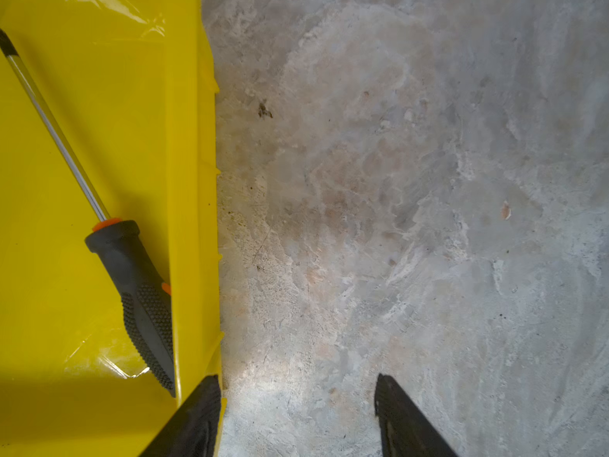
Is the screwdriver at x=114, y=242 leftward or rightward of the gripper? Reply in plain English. Left for the screwdriver at x=114, y=242.
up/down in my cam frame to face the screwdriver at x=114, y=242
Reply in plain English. Nudge it up.
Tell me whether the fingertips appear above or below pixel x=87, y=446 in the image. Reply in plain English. In the image, the fingertips are above pixel x=87, y=446.
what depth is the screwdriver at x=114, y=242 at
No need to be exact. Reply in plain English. 14 cm.
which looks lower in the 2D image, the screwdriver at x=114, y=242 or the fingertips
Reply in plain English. The fingertips are lower in the 2D image.
